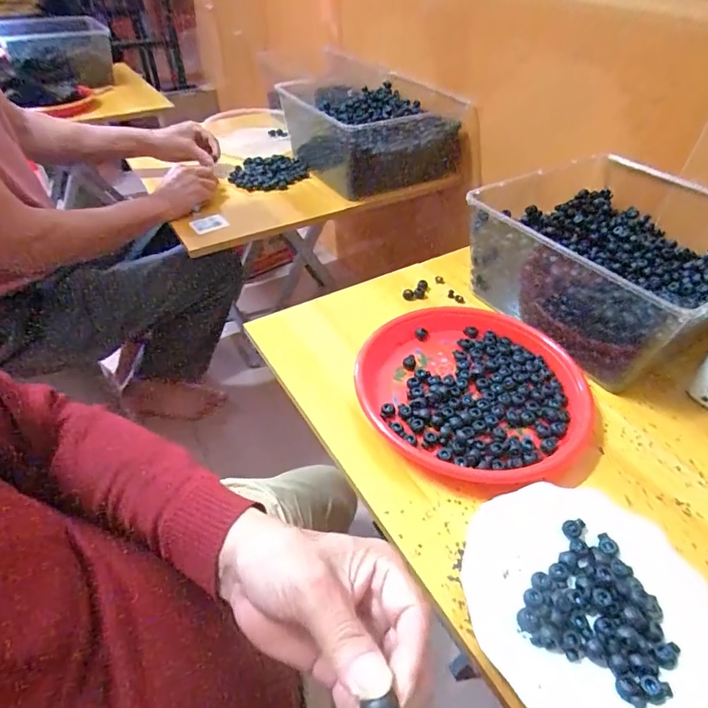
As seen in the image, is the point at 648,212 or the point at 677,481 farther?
the point at 648,212

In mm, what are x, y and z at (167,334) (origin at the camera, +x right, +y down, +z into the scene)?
(-410, -43, 1000)

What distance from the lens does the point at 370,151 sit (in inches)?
35.70

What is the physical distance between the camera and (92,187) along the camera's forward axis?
58.02 inches

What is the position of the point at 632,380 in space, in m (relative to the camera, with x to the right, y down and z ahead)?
(0.334, 0.032, 0.545)

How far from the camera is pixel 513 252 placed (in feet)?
1.931

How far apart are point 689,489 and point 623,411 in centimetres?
10.1

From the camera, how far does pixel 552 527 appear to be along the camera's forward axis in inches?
15.78

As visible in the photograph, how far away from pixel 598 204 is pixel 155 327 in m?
0.869

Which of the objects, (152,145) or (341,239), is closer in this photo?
(152,145)

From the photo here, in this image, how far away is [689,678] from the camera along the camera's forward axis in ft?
1.046

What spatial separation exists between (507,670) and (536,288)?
41.1 cm

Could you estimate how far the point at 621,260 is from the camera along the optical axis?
649 millimetres

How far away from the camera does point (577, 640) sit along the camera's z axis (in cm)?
33.6

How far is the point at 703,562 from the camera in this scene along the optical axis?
0.396 meters

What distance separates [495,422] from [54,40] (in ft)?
5.335

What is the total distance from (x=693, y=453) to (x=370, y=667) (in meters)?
0.452

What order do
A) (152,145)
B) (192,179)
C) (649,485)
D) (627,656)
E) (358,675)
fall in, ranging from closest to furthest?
(358,675)
(627,656)
(649,485)
(192,179)
(152,145)

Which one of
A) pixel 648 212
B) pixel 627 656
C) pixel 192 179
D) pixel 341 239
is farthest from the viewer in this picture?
pixel 341 239

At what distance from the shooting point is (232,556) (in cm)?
27.0

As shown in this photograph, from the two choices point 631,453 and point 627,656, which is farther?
point 631,453

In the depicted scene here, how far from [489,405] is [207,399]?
0.822 m

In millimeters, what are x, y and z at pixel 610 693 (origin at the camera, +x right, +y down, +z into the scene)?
(179, 237, 318)
